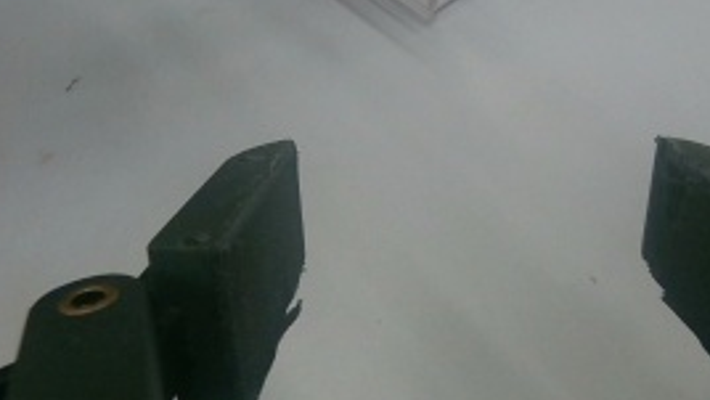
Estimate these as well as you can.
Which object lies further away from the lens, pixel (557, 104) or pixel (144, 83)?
Pixel (144, 83).

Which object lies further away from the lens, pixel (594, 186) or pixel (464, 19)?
Pixel (464, 19).

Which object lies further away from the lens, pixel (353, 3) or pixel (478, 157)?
Pixel (353, 3).

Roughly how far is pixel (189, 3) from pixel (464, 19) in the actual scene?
Around 135 millimetres.

